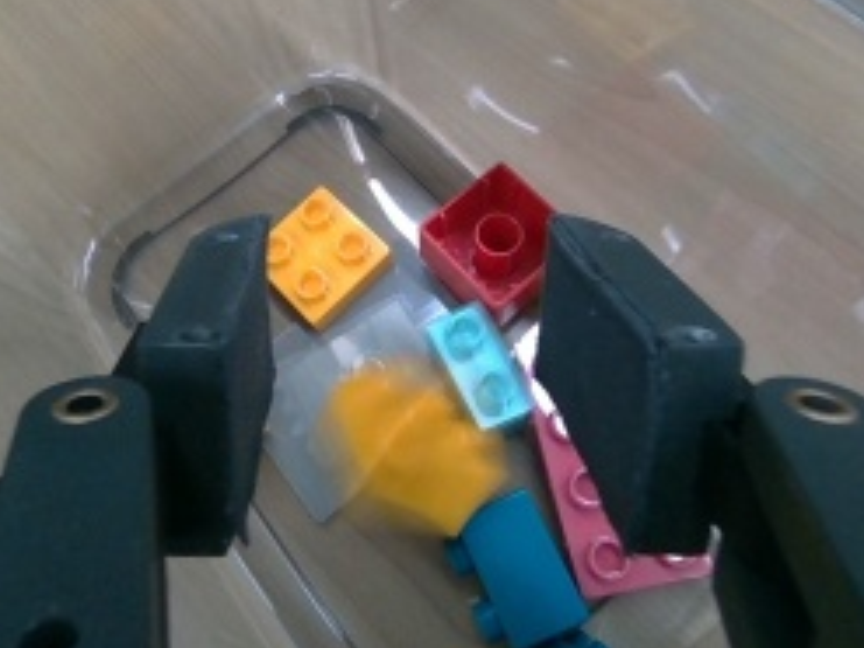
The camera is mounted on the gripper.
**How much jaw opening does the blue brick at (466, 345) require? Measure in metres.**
about 0.015 metres

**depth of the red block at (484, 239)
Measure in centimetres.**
about 20.9 centimetres

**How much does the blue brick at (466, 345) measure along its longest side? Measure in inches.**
about 1.3 inches

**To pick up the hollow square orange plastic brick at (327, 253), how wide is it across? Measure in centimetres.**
about 3.2 centimetres

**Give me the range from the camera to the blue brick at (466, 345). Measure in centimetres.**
about 19.8 centimetres

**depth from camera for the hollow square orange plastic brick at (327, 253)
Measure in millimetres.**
about 226 millimetres

